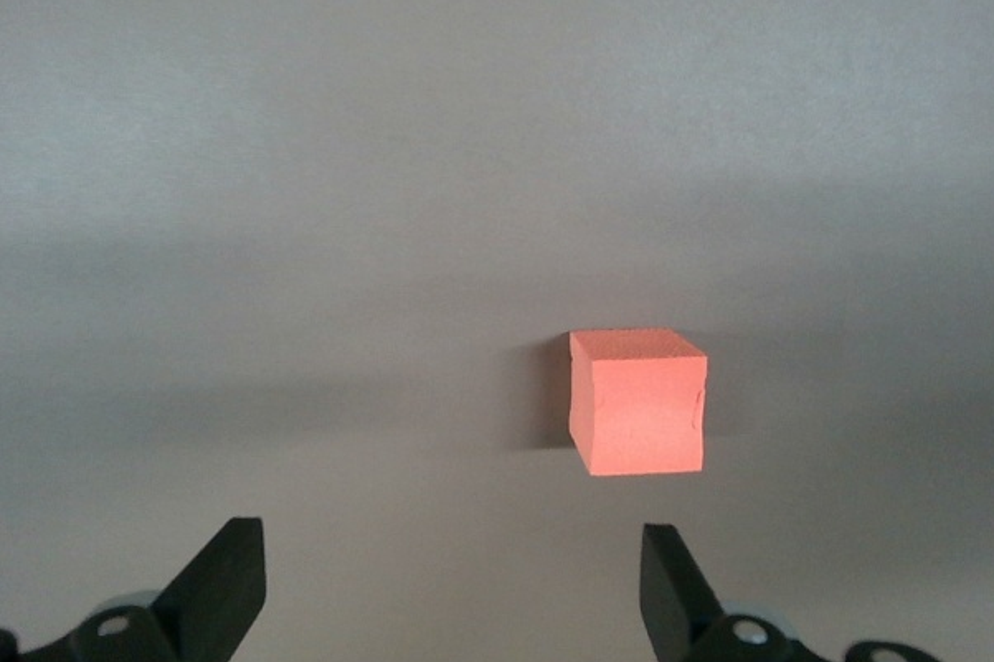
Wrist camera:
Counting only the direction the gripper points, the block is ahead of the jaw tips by fifteen centimetres.
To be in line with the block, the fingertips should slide eight centimetres right.
